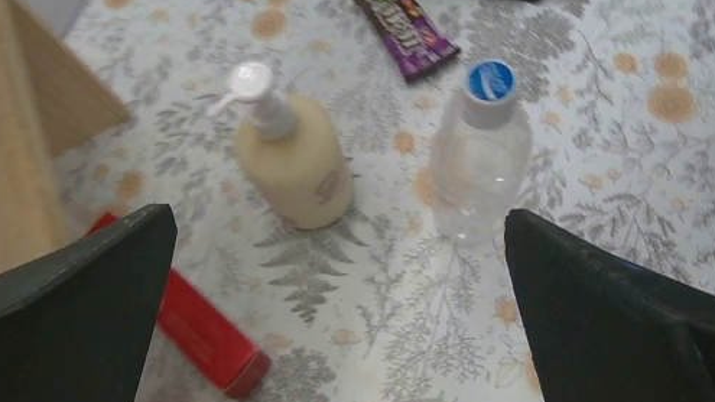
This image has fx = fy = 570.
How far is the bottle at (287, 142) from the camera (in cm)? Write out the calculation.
Real size ≈ 7.3 cm
Endpoints: (243, 168), (329, 118)
Apparent size = √((329 − 243)² + (168 − 118)²) = 99 px
Depth = focal length × real size / apparent size = 570 × 7.3 / 99 = 42.0 cm
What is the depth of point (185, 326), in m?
0.436
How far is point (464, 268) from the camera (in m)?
0.469
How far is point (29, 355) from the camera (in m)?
0.086
